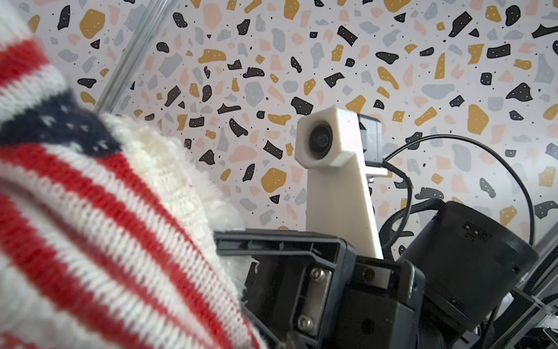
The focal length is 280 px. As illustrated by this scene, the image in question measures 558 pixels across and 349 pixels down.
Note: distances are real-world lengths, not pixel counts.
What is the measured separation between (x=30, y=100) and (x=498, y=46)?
87.9 centimetres

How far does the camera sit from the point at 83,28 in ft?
1.957

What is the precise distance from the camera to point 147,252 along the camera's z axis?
0.070 m

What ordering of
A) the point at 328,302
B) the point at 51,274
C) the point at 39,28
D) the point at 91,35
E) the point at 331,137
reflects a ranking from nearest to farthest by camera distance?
1. the point at 51,274
2. the point at 328,302
3. the point at 331,137
4. the point at 39,28
5. the point at 91,35

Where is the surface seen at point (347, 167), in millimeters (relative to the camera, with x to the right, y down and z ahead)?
(38, -3, 171)

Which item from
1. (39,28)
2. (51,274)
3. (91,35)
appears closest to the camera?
(51,274)

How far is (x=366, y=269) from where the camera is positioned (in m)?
0.149

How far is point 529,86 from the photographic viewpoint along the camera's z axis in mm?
697

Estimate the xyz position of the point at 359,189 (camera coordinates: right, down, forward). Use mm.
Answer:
(44, 9, 168)

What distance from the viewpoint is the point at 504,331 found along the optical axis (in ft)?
1.912

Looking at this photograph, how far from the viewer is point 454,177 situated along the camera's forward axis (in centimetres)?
69.9

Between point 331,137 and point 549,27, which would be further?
point 549,27

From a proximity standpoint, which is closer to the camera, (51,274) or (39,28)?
(51,274)

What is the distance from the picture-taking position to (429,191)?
703 mm

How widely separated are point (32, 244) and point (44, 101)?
0.035 metres

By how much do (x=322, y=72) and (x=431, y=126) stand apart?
28.0cm

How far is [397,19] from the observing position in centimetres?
74.4

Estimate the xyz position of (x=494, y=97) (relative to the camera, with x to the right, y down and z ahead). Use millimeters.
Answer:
(465, -155, 705)

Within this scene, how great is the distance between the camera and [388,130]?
2.382 feet

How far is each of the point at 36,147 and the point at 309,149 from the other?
14.2 cm

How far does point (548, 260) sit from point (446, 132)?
0.296 metres

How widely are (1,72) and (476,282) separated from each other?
9.27 inches
